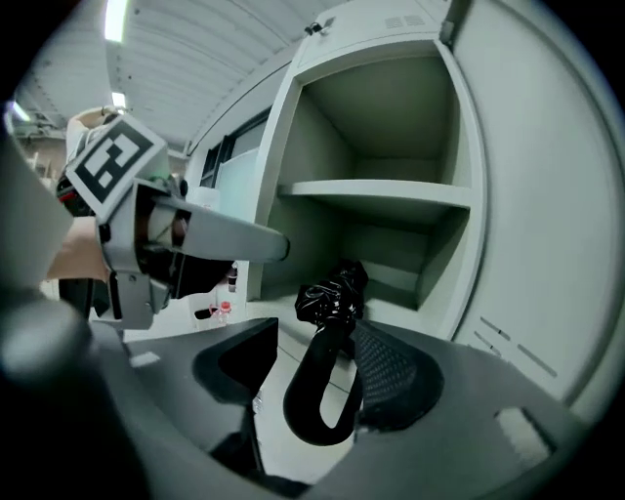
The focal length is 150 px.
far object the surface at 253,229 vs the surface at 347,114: the surface at 347,114
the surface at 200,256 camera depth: 3.3 inches
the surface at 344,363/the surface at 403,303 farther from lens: the surface at 403,303
